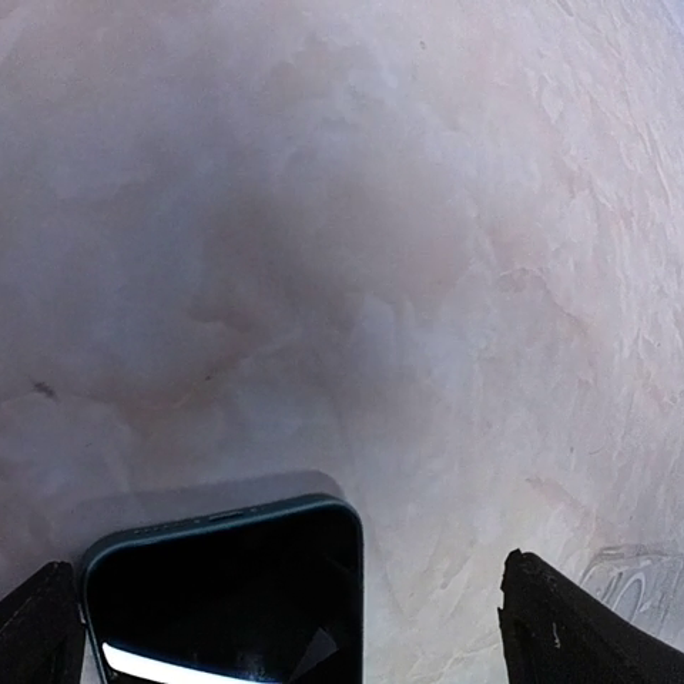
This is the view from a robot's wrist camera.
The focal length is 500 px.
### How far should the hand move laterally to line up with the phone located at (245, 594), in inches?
I'd say 0.4 in left.

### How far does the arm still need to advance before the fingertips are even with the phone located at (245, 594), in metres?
0.010 m or so.

